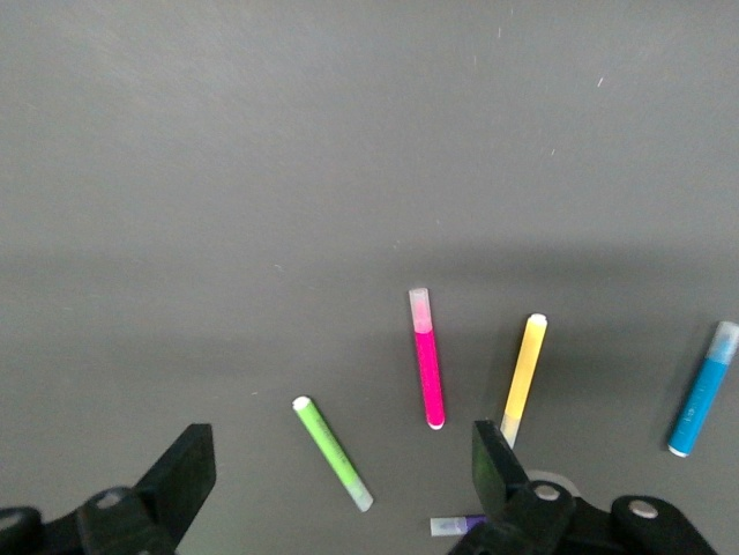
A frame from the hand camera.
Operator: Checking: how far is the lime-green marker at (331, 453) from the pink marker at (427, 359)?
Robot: Close to 12.9 centimetres.
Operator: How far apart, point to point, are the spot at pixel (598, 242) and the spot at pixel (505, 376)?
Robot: The distance is about 13.8 centimetres.
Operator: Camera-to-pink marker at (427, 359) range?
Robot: That's 38.4 centimetres.
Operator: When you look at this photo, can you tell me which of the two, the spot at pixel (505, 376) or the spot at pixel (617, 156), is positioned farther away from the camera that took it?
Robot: Looks like the spot at pixel (505, 376).
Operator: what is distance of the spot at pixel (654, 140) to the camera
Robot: The depth is 33.6 centimetres.
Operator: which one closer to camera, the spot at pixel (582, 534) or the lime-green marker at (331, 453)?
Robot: Should be the spot at pixel (582, 534).
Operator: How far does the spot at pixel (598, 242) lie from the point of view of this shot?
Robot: It's roughly 36.0 centimetres from the lens.
